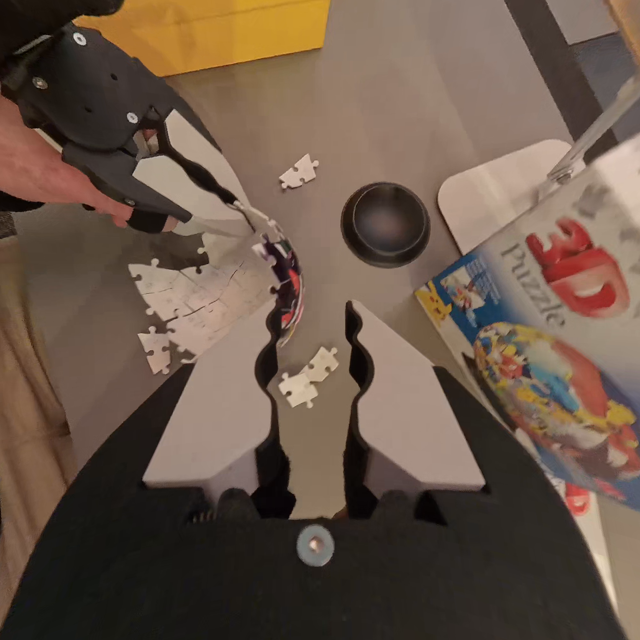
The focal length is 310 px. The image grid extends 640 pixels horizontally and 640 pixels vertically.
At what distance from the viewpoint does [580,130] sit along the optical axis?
13.99 inches

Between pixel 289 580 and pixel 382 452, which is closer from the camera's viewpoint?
pixel 289 580

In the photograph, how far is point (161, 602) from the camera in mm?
41

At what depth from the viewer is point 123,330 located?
0.28 metres

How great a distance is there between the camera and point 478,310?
230 mm

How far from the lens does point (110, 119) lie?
0.18 m

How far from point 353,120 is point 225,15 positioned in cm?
14.5

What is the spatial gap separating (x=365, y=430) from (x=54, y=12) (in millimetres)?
202

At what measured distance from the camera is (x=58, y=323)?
0.28 meters

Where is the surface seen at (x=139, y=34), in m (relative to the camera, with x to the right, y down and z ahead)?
(-0.162, -0.254, 0.286)

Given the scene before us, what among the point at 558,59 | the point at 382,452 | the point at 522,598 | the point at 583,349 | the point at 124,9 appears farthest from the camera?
the point at 558,59

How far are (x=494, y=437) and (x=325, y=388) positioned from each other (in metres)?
0.22

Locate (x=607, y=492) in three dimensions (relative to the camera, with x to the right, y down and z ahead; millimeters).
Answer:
(190, 115, 202)

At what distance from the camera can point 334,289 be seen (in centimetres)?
30.6

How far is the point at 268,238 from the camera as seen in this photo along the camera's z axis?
0.781ft

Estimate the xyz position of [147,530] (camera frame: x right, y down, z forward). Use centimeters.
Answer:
(-3.0, 3.8, 5.2)

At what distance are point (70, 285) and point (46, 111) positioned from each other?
17.1cm

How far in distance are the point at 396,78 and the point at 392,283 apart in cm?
23.1

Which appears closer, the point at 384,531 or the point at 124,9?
the point at 384,531

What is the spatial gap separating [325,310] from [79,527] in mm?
257

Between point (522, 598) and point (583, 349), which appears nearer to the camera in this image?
point (522, 598)

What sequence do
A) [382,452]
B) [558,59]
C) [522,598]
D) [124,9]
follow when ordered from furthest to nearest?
[558,59] → [124,9] → [382,452] → [522,598]

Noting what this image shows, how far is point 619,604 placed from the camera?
0.881 feet
